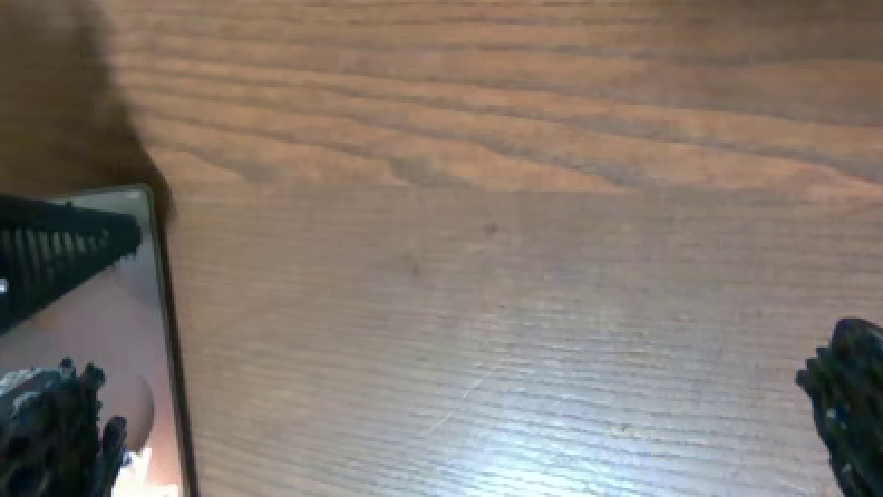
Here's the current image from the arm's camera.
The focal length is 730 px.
Tell me how much farther the gripper must advance to line up with the phone. (Unit: centimetres) Leave out the unit.
21.5
State whether the phone appears left or right of the gripper.
left
